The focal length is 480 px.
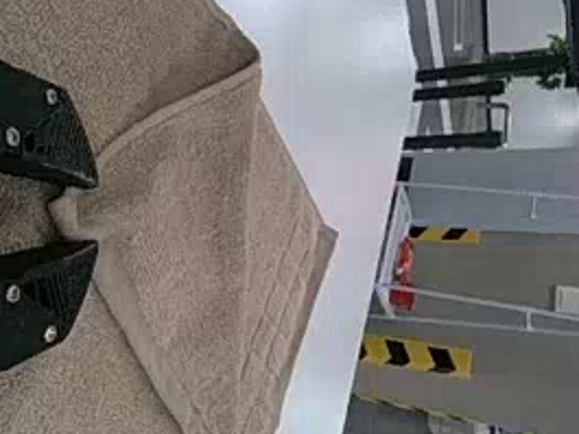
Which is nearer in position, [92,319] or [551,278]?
[92,319]

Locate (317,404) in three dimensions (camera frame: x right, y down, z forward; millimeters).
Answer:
(27, 183, 465)

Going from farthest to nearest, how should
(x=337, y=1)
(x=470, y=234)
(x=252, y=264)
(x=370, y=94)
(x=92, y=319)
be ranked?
1. (x=470, y=234)
2. (x=370, y=94)
3. (x=337, y=1)
4. (x=252, y=264)
5. (x=92, y=319)

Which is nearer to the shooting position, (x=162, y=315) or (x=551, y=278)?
(x=162, y=315)

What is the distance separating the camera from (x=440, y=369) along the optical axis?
2057 millimetres

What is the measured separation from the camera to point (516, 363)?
6.378 feet

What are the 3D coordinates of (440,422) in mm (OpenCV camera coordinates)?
(1877, 2574, 6079)

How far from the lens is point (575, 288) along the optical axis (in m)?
2.029

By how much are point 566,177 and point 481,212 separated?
1.465 feet

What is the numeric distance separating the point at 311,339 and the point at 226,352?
0.173 m

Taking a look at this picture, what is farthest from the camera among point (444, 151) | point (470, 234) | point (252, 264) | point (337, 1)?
point (444, 151)

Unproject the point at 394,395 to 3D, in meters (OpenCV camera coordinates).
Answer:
(0.553, 0.953, 2.568)

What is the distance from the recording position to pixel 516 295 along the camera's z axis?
209.6cm

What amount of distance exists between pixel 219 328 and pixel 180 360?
0.107ft

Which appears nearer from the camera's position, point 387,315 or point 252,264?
point 252,264

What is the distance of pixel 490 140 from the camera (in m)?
2.054

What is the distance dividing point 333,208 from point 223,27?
0.249 metres

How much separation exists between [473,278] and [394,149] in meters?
1.697

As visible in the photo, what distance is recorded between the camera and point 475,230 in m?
2.387

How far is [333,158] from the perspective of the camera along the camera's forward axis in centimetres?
48.4

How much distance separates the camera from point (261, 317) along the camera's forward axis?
1.144 feet

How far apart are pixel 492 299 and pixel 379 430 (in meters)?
2.205

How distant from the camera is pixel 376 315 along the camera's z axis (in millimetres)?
2201
